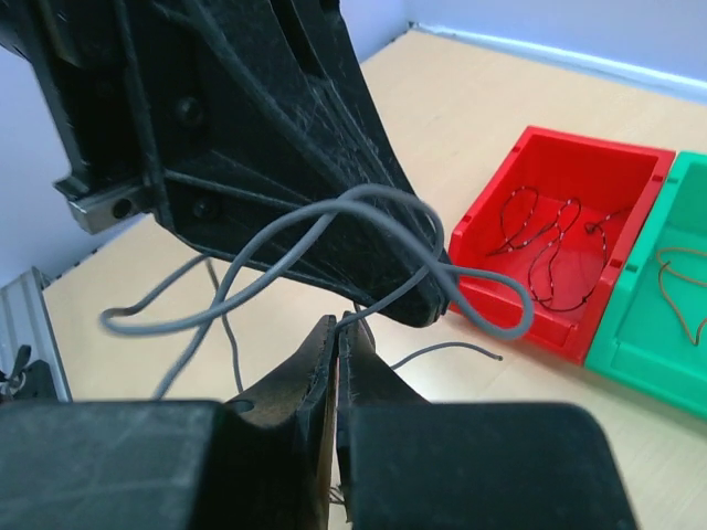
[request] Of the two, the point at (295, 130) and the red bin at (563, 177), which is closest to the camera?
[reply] point at (295, 130)
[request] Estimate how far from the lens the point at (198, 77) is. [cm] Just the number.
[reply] 10.6
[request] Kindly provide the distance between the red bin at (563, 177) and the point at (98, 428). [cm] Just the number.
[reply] 43.6
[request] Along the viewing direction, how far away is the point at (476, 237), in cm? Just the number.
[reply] 36.7
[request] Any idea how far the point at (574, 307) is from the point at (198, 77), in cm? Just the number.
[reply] 33.2
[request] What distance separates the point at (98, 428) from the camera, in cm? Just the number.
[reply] 3.3
